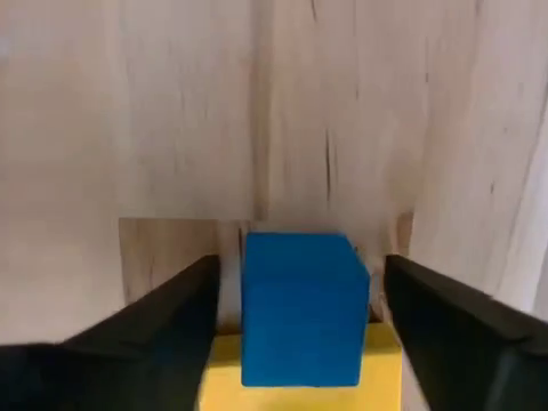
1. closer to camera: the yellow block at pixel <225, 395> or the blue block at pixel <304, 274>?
the blue block
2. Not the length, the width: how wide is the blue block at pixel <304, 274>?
29 millimetres
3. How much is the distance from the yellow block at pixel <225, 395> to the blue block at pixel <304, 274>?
52 millimetres
